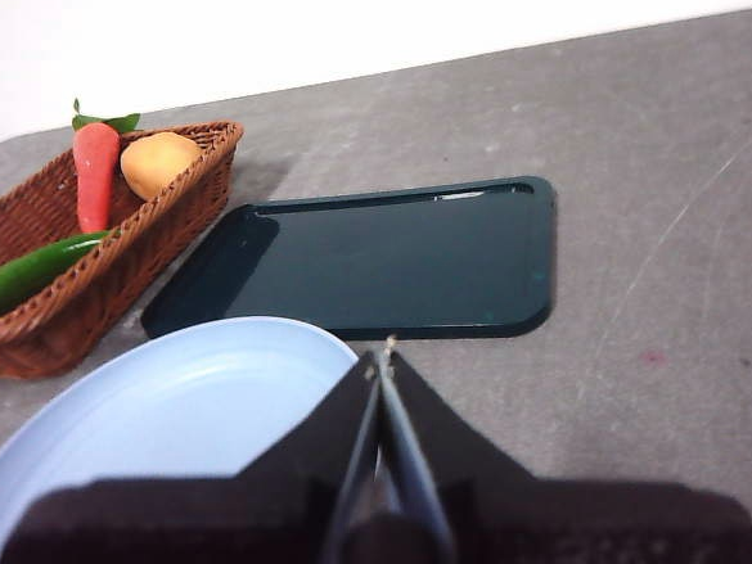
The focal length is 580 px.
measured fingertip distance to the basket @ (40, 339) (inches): 11
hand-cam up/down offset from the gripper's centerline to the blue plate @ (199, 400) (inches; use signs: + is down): 5
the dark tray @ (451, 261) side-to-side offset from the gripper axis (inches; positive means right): 2
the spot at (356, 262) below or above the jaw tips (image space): above
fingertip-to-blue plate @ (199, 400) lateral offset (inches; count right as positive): -4
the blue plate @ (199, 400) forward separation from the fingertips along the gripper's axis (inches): 6
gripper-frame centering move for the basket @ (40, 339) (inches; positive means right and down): [-8, 4]
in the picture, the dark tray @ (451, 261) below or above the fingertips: above
